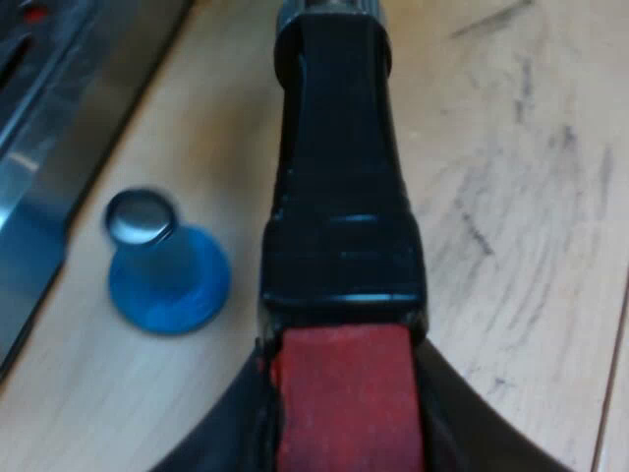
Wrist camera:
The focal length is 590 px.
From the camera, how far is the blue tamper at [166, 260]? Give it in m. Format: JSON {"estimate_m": 0.212}
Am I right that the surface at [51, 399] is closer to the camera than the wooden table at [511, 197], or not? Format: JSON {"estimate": true}
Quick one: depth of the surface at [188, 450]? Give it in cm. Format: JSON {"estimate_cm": 7.8}
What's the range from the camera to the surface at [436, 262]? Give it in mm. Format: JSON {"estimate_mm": 278}
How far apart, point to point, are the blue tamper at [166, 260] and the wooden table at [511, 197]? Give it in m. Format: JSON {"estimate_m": 0.172}
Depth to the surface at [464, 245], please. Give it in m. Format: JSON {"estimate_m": 0.282}
